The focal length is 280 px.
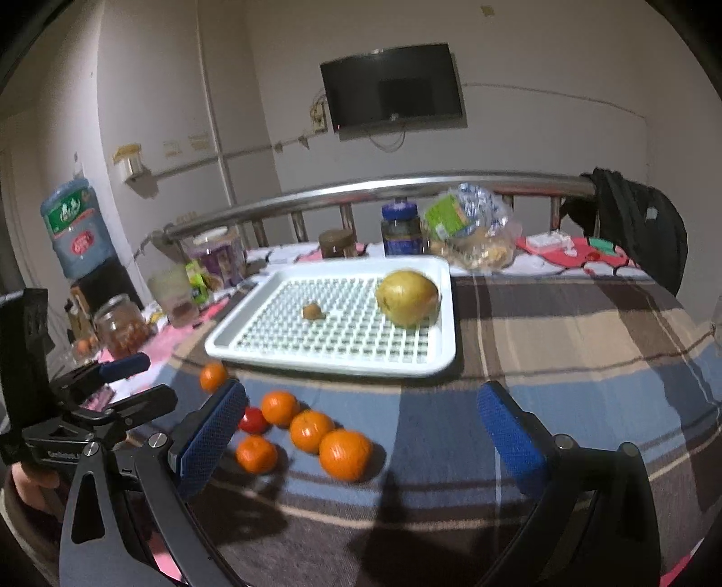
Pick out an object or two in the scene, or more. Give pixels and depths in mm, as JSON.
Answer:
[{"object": "plaid cloth", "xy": [564, 325], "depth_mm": 291}]

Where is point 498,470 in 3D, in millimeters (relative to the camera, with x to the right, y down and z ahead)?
(114, 137, 174)

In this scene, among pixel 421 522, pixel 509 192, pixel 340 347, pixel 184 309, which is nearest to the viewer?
pixel 421 522

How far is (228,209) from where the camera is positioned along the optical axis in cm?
76.1

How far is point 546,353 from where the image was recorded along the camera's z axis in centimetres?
26.4

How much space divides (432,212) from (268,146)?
1.618 metres

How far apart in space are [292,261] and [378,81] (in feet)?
4.223

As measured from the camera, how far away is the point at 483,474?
17.5 centimetres

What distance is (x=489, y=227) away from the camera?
1.421 ft

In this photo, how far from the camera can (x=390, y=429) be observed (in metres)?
0.234

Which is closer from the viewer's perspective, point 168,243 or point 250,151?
point 168,243

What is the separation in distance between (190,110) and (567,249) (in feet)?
5.231

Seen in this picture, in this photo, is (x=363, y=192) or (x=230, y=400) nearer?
(x=230, y=400)

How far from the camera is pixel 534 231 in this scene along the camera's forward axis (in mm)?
1444

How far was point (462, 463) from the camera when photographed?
0.622 feet

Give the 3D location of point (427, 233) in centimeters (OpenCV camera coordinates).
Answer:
(12.4, -12.3, 48.3)

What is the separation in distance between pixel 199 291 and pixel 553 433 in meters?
0.623

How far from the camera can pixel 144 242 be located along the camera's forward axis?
848 millimetres
